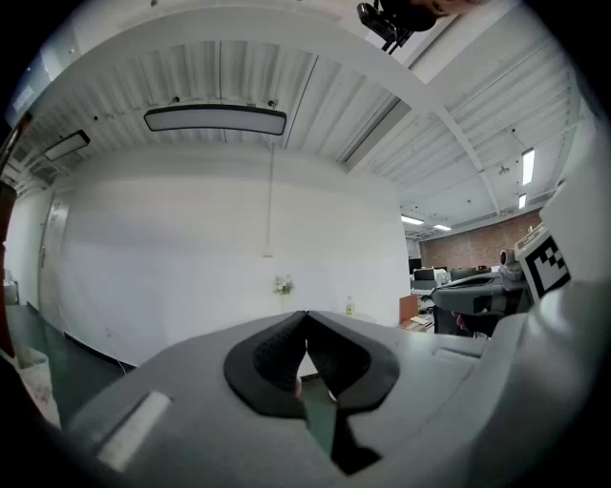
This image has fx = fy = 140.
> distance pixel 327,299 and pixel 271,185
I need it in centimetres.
127.2 centimetres.
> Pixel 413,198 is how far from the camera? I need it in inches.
104.5 inches.
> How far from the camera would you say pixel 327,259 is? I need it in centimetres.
141.4 centimetres.
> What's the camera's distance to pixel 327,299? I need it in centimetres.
133.0 centimetres.
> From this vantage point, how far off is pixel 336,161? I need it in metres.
1.759 metres.
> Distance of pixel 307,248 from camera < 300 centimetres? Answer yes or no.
Yes.
